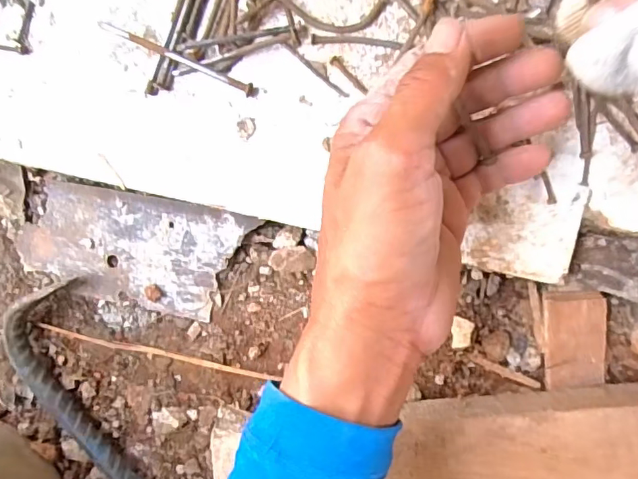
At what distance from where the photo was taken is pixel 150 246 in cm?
35.3

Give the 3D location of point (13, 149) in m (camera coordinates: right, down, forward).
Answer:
(-0.193, -0.057, 0.319)

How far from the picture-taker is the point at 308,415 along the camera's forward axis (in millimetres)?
185

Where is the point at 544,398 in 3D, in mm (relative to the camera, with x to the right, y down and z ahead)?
(139, 98, 312)

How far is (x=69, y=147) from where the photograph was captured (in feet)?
1.030

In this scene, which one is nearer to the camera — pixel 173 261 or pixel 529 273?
pixel 529 273

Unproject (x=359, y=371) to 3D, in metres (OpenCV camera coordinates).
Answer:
(0.015, 0.049, 0.186)

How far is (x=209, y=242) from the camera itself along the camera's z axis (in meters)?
0.343

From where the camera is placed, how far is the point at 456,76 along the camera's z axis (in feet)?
0.607

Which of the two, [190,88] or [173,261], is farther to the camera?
[173,261]

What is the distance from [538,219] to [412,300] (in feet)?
0.448

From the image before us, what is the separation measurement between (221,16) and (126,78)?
68 millimetres

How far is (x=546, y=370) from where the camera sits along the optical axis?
0.326m

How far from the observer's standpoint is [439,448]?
301 mm

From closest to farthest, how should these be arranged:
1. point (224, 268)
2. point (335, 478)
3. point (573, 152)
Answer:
1. point (335, 478)
2. point (573, 152)
3. point (224, 268)

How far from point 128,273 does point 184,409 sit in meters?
0.107

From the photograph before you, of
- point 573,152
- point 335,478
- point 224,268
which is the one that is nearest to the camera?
point 335,478

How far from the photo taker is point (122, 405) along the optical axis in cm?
37.7

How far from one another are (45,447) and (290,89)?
1.065 feet

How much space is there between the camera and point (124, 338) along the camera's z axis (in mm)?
371

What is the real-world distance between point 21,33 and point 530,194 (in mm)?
317

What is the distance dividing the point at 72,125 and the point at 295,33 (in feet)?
0.485
